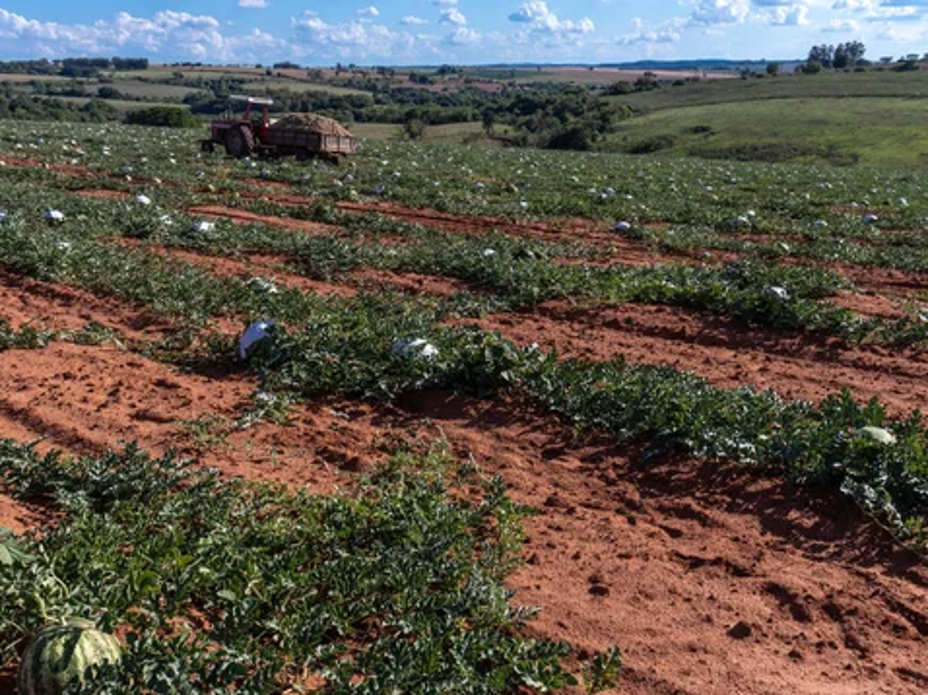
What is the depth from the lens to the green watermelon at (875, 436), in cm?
520.3
